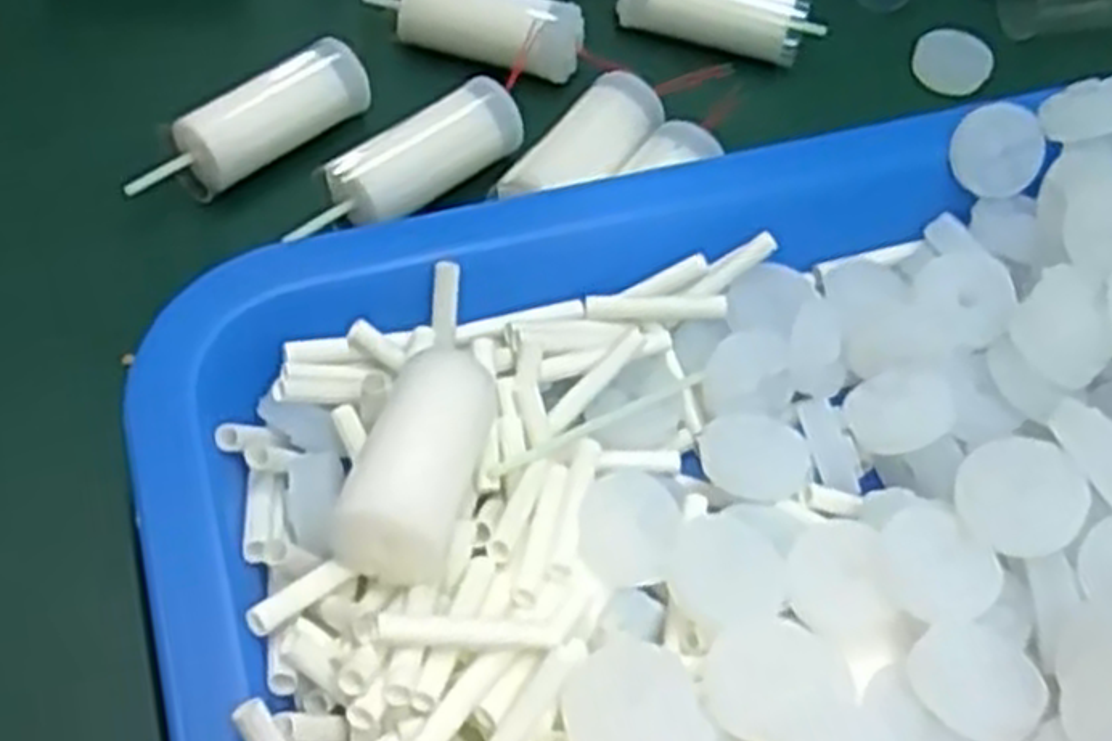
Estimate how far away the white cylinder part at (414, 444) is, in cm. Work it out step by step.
Endpoints: (455, 263), (342, 566)
Actual size ≈ 5.9 cm
Size in pixels = √((455 - 342)² + (566 - 263)²) = 323 px
Focal length ≈ 1190 px
Depth = focal length · actual size / size in pixels = 1190 · 5.9 / 323 = 21.7 cm
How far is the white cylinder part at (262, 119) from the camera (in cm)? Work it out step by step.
Endpoints: (126, 196), (363, 66)
Actual size ≈ 6.7 cm
Size in pixels = √((363 - 126)² + (196 - 66)²) = 270 px
Depth = focal length · actual size / size in pixels = 1190 · 6.7 / 270 = 29.5 cm
